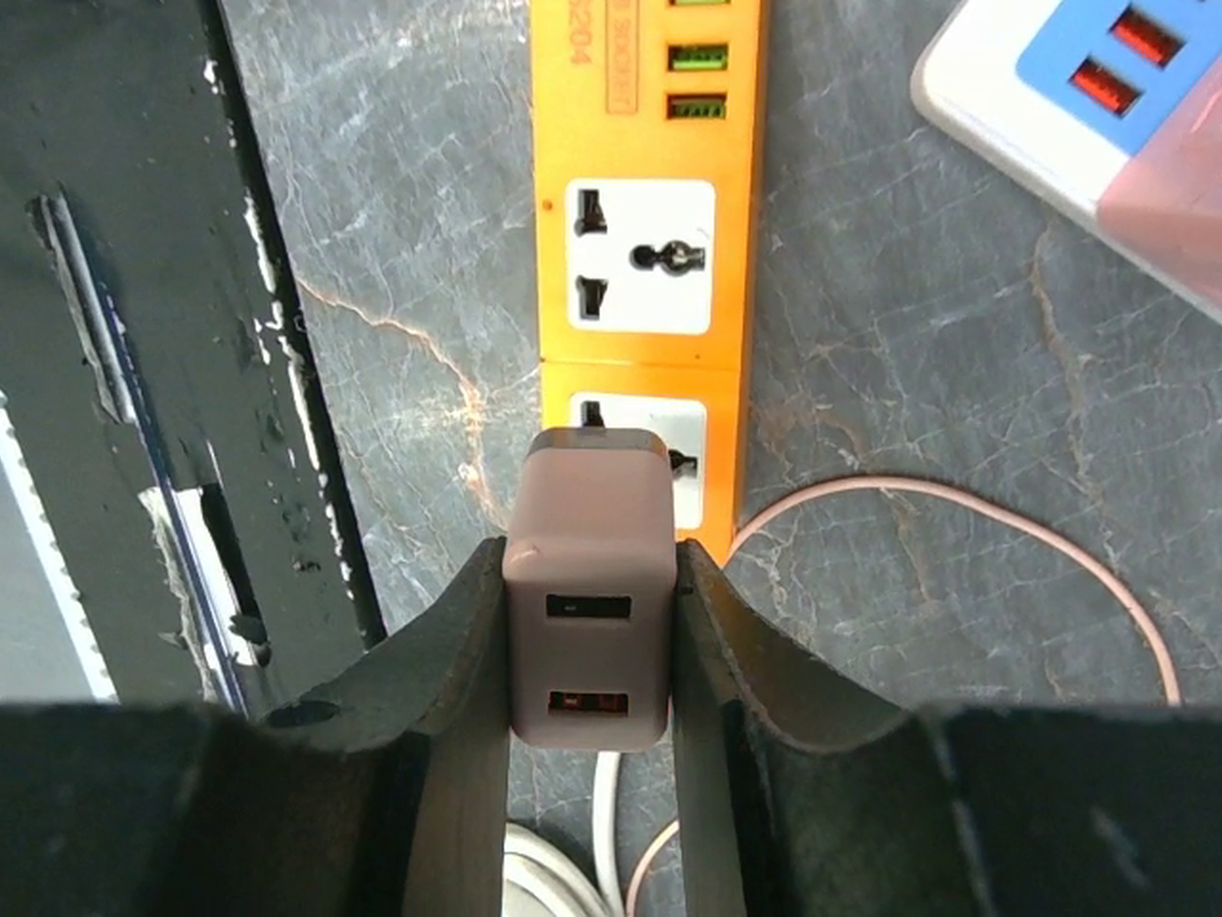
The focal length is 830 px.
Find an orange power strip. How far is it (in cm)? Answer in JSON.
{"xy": [650, 65], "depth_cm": 17.2}
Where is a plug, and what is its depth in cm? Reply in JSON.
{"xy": [587, 564], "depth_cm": 11.8}
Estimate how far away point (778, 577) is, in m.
0.240
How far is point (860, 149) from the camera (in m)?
0.197
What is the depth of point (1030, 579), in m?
0.224
